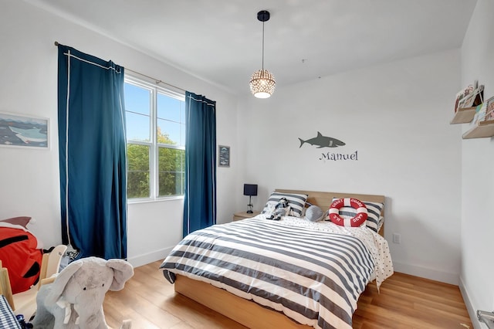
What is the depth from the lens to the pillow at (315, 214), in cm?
315.3
